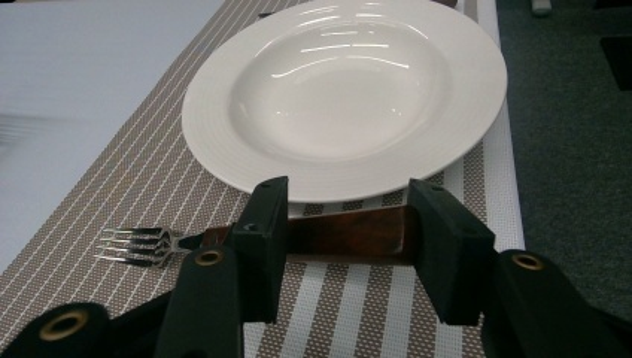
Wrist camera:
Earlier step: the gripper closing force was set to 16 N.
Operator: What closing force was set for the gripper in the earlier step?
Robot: 16 N
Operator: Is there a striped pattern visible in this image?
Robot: Yes, there is.
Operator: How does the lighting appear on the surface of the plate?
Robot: Bright overhead reflections
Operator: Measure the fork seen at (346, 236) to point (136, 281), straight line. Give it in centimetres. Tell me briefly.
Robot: The distance from the fork seen at (346, 236) to point (136, 281) is 15.5 cm.
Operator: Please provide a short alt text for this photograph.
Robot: A black gripper is positioned around the brown handle of a fork beside a white plate on a striped placemat.
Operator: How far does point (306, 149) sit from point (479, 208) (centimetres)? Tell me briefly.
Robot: Point (479, 208) and point (306, 149) are 11.3 cm apart.
